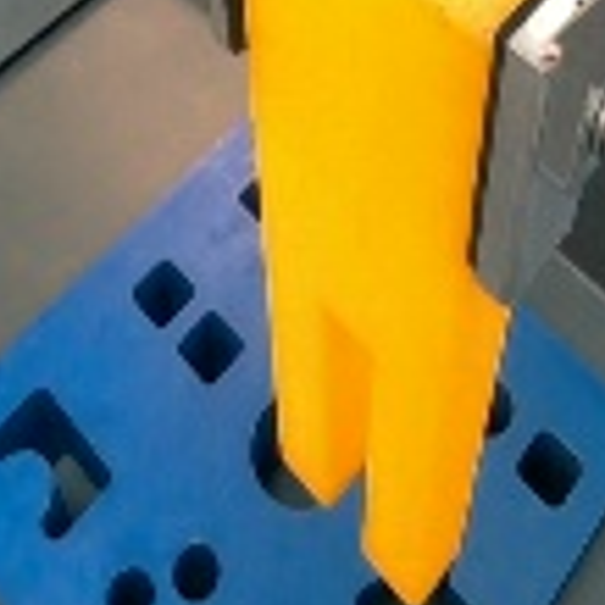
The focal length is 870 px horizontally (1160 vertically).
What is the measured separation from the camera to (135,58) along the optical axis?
53.6 cm

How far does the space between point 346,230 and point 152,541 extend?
0.222 metres

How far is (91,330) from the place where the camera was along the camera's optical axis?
1.297 feet

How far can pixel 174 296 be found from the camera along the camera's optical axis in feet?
1.393

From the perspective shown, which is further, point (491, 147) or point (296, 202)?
point (296, 202)

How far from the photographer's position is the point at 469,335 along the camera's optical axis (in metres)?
0.154

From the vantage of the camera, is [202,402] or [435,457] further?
[202,402]

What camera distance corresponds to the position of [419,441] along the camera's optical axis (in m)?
0.179

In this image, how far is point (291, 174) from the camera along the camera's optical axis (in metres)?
0.162

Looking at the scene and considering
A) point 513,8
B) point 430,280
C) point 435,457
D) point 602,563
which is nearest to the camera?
point 513,8

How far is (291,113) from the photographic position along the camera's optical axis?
152mm

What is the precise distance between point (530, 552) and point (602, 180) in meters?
0.168

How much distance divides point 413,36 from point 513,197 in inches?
0.85

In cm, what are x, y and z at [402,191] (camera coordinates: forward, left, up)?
(13.9, -1.6, 1.3)

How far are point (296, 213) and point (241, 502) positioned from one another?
0.205 meters

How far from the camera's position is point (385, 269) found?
0.507 feet

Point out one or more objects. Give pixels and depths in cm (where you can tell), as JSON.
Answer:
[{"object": "block", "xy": [374, 202], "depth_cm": 14.6}, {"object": "board", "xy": [58, 480]}]

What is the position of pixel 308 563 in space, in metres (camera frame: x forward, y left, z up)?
(0.347, -0.003, -0.078)
